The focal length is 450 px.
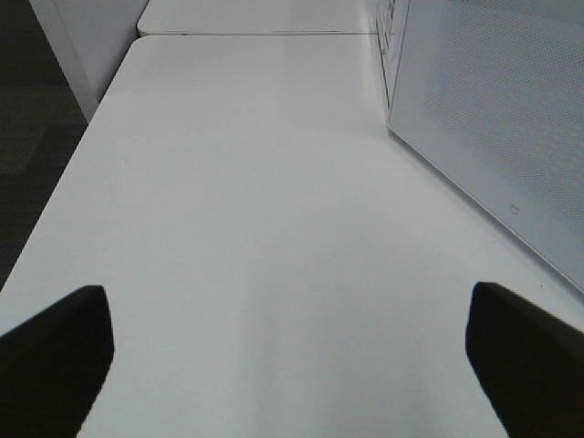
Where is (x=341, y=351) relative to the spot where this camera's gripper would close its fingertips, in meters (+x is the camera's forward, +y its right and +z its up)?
(0.240, 0.041, -0.090)

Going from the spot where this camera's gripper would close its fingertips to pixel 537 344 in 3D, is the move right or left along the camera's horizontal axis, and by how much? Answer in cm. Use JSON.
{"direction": "right", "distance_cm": 5.0}

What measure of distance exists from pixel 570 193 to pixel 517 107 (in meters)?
0.077

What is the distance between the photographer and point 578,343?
3.43 inches

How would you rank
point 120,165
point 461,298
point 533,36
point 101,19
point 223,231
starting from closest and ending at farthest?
point 533,36
point 461,298
point 223,231
point 120,165
point 101,19

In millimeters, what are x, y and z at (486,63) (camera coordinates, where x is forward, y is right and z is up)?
(365, 158, 109)

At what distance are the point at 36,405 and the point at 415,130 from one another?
449mm

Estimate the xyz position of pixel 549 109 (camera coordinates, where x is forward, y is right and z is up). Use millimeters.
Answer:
(331, 189, 66)

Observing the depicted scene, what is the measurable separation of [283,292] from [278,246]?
0.163ft

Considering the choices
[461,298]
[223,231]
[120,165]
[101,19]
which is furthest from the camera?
[101,19]

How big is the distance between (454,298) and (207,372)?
0.214 meters

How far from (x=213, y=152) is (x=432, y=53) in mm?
258

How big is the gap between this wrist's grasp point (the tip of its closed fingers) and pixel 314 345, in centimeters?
25.9

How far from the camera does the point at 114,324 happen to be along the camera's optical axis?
38.3cm

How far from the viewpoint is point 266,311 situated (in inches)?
15.19

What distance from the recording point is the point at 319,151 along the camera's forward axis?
518mm

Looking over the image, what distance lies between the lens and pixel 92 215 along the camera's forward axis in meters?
0.466

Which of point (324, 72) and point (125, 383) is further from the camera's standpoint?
point (324, 72)

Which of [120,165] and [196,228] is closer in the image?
[196,228]

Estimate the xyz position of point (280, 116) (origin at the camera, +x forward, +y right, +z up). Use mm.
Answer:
(563, -12, 104)

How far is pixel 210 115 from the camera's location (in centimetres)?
57.1

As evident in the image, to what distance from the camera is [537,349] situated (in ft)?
0.304

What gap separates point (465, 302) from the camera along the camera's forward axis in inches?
15.18

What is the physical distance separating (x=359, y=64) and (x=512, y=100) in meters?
0.305

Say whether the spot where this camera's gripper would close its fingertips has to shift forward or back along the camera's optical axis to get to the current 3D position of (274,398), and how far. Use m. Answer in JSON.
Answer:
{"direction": "forward", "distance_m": 0.218}

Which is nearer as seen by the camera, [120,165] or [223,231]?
[223,231]

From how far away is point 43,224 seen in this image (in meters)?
0.462
